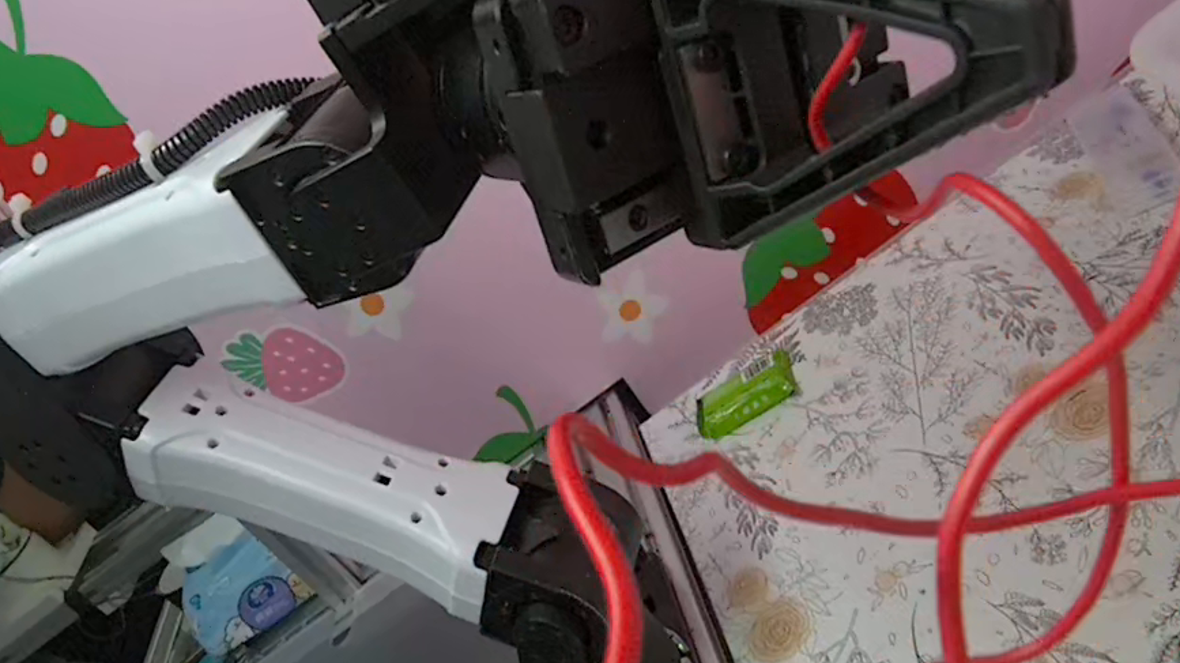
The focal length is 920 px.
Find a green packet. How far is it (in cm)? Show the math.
Location: (765, 388)
Edges: (696, 426), (793, 370)
Size in pixels = sqrt((793 - 696)^2 + (426 - 370)^2) = 112 px
Actual size ≈ 7.9 cm
Depth = focal length * actual size / size in pixels = 920 * 7.9 / 112 = 64.9 cm
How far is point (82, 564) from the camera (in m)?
1.197
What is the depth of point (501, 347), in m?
0.766
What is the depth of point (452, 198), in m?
0.306
